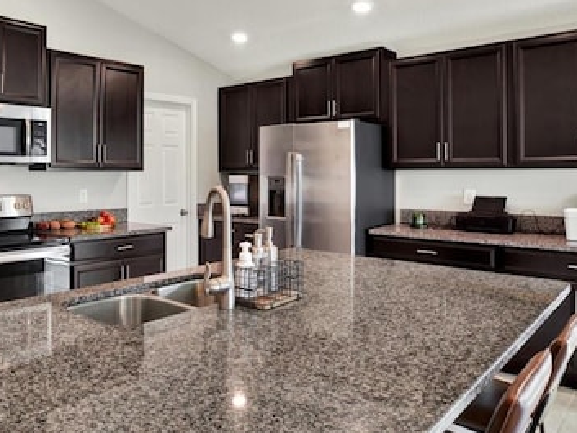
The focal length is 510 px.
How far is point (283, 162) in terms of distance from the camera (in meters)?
4.34

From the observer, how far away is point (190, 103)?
16.5 feet

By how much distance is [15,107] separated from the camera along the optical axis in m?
3.22

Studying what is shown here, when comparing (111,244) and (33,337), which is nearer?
(33,337)

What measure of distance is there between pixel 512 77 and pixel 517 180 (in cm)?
77

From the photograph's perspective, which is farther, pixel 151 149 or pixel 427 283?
pixel 151 149

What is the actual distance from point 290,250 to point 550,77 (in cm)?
221

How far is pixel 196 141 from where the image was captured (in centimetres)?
513

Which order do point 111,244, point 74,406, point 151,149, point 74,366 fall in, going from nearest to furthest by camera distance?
point 74,406 → point 74,366 → point 111,244 → point 151,149

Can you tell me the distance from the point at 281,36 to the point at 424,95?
1.35m

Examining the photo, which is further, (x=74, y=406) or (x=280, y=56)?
(x=280, y=56)

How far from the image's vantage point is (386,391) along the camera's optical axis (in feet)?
3.58

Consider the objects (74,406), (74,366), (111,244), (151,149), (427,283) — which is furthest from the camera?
(151,149)

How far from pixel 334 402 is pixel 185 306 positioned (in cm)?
84

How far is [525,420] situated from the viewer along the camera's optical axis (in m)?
1.21

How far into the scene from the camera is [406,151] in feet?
13.9

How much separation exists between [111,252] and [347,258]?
1917mm

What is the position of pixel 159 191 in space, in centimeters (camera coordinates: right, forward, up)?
(-126, 485, 24)

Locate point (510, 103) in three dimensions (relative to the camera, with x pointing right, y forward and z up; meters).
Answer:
(1.50, 3.80, 0.79)

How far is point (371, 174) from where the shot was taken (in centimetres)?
417

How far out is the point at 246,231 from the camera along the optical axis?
16.0 ft

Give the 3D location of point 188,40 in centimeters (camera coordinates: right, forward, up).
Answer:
(-96, 473, 170)

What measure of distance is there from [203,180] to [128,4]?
1.90 m
